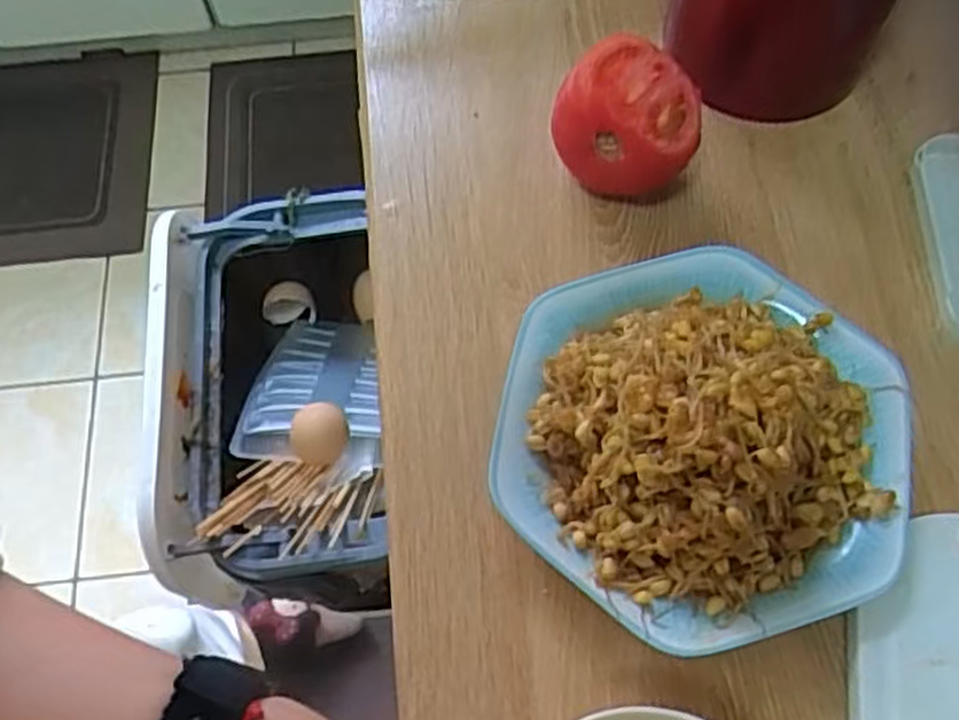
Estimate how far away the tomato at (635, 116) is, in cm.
50.8
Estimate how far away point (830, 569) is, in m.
0.392
